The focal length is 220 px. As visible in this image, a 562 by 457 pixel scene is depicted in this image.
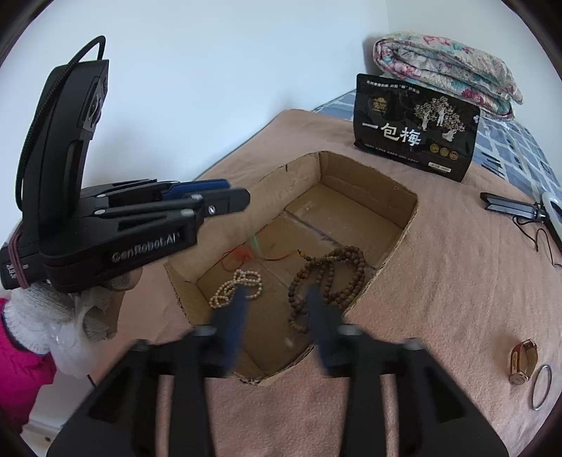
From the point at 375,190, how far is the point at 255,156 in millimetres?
260

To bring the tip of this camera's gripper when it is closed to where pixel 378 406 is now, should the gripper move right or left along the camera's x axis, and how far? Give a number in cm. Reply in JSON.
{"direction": "right", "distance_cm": 2.4}

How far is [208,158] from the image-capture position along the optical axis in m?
0.432

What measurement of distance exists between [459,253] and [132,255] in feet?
1.086

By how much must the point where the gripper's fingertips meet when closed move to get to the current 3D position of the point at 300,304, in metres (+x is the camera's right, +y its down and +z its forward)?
(0.023, 0.036, 0.081)

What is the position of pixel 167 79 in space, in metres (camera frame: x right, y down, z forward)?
(-0.196, -0.276, 0.279)

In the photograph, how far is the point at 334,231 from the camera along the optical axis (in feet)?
0.877

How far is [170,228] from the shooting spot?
0.079 m

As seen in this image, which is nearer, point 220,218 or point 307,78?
point 220,218

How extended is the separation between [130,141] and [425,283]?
487 millimetres

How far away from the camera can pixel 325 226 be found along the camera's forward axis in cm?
27.4

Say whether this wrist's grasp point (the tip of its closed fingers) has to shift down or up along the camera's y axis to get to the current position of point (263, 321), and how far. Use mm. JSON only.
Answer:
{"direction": "down", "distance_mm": 55}

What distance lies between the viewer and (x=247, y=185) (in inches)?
14.18

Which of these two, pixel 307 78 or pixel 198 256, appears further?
pixel 307 78

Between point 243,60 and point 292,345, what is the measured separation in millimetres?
528

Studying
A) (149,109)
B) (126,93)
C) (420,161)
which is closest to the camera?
(126,93)

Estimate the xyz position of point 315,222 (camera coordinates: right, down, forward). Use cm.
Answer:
(5.2, -1.5, 28.1)

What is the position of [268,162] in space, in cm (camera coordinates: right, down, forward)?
(-1.6, -13.6, 40.0)

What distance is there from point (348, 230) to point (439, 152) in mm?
235

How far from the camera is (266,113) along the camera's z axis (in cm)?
48.9

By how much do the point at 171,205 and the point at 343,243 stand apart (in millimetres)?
205

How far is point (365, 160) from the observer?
359 millimetres

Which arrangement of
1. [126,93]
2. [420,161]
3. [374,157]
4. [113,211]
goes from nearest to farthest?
[113,211]
[126,93]
[420,161]
[374,157]

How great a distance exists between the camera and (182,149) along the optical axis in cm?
37.7

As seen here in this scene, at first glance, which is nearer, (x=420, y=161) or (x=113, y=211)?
(x=113, y=211)

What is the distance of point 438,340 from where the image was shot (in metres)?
0.159

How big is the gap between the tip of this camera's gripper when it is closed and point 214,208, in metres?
0.067
